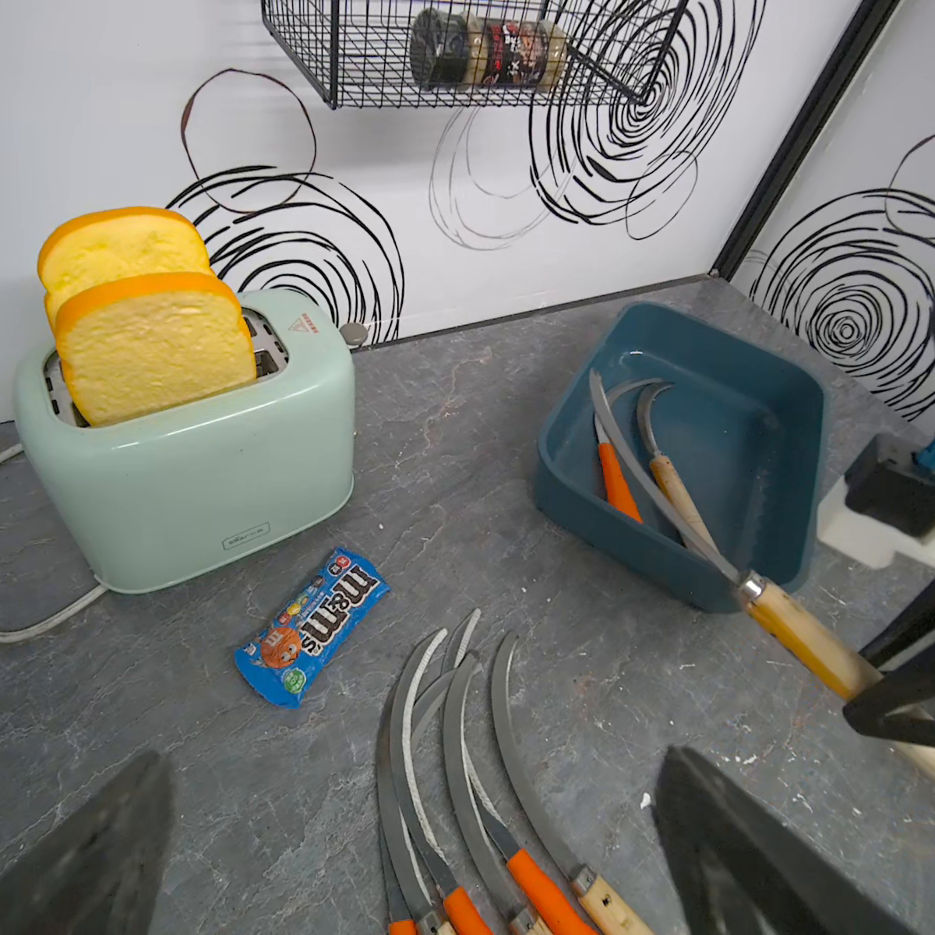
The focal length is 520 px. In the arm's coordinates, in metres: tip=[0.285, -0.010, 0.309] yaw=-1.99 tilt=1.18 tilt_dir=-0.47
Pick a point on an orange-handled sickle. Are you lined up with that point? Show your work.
Orange-handled sickle: pixel (546, 897)
Where the gripper would land if lowered straight down: (360, 899)
Gap right in the picture ≈ 0.116 m
Gap up in the picture ≈ 0.000 m
Picture right, in the arm's axes = (cos(yaw), sin(yaw)) = (cos(-1.99), sin(-1.99)) = (-0.407, -0.913)
Picture up, in the arm's axes = (-sin(yaw), cos(yaw)) = (0.913, -0.407)
Move = gap right × picture right + gap up × picture up = 0.116 × (-0.407, -0.913) + 0.000 × (0.913, -0.407) = (-0.047, -0.106) m
Goal = tip + move = (0.285, -0.010) + (-0.047, -0.106) = (0.238, -0.116) m
Distance to move = √((-0.047)² + (-0.106)²) = 0.116 m
Lined up (within 0.02 m)? 0.116 ≥ 0.02, so no
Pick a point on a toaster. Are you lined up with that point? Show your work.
Toaster: pixel (182, 488)
Where the gripper would land if lowered straight down: (360, 899)
Gap right in the picture ≈ -0.136 m
Gap up in the picture ≈ 0.200 m
Picture right, in the arm's axes = (cos(yaw), sin(yaw)) = (cos(-1.99), sin(-1.99)) = (-0.407, -0.913)
Picture up, in the arm's axes = (-sin(yaw), cos(yaw)) = (0.913, -0.407)
Move = gap right × picture right + gap up × picture up = -0.136 × (-0.407, -0.913) + 0.200 × (0.913, -0.407) = (0.238, 0.043) m
Goal = tip + move = (0.285, -0.010) + (0.238, 0.043) = (0.523, 0.033) m
Distance to move = √(0.238² + 0.043²) = 0.242 m
Lined up (within 0.02 m)? 0.242 ≥ 0.02, so no
